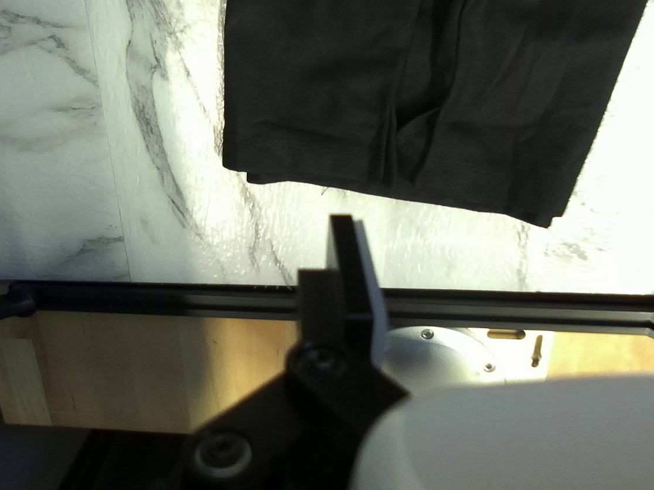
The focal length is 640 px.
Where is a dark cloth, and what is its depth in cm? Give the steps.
Position in the image: (429, 28)
Opposite edges: (224, 65), (619, 70)
Apparent span = √((619 - 224)² + (70 - 65)²) = 395 px
Actual span ≈ 23.7 cm
Distance = focal length · actual span / apparent span = 640 · 23.7 / 395 = 38.4 cm
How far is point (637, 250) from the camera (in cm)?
44.0
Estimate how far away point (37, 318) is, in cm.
54.1
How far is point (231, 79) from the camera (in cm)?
40.9
